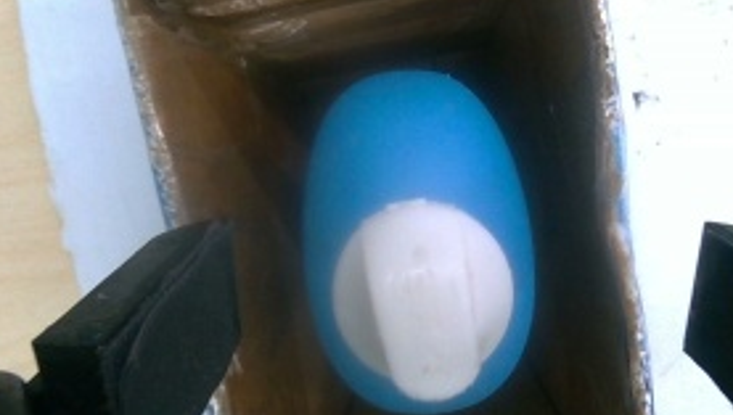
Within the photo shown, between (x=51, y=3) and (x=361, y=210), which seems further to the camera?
(x=51, y=3)

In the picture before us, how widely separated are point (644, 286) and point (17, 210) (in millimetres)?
342

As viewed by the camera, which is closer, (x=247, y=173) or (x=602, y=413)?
(x=602, y=413)

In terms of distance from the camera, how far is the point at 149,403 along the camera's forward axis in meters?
0.072

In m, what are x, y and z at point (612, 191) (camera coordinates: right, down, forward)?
(0.055, -0.004, 0.125)

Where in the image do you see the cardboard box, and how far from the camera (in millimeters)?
(583, 130), 133 millimeters

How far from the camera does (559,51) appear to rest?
0.142 meters

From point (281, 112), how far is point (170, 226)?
0.107 meters

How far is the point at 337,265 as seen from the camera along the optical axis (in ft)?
0.349

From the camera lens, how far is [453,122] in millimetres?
129

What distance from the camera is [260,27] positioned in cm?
18.8

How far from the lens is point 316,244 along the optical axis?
0.120 m

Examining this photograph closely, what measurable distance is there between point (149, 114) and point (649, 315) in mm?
262

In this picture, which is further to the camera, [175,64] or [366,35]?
[366,35]

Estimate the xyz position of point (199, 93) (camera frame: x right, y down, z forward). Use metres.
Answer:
(-0.044, -0.031, 0.157)

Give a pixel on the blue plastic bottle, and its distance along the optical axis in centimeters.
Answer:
[419, 241], 9.9 centimeters

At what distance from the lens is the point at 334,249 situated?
11.0cm

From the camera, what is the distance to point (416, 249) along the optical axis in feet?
0.322

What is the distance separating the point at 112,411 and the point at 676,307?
0.293 meters
